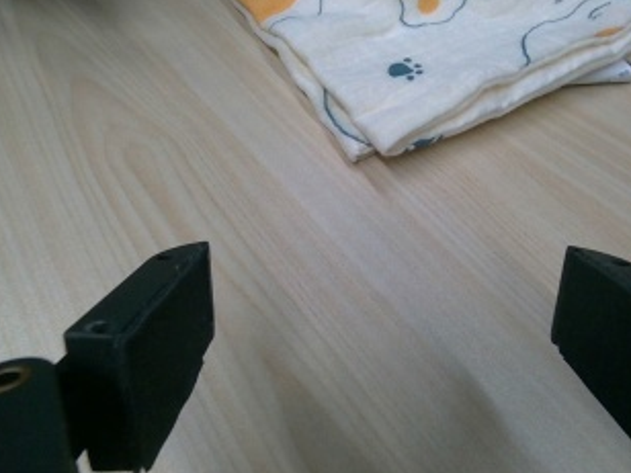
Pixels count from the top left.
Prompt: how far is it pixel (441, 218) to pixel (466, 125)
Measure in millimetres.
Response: 41 millimetres.

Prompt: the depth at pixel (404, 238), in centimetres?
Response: 14.8 centimetres.

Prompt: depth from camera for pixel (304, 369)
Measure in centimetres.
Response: 12.6 centimetres.

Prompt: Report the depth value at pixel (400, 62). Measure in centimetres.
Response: 17.6 centimetres.

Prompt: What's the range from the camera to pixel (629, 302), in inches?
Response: 2.8 inches.

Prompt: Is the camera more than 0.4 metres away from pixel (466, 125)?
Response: No.

